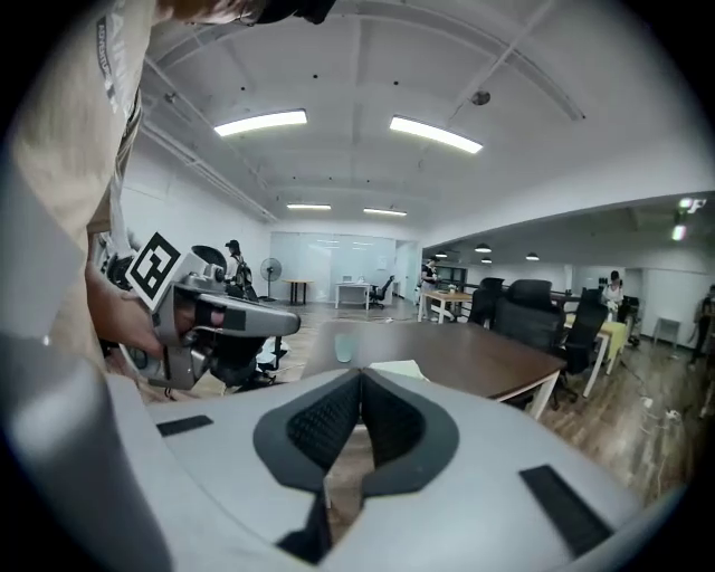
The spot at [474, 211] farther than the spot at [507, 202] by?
roughly 2.9 ft

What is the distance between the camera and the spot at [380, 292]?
roughly 16.9 ft

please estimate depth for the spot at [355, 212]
roughly 17.7 ft

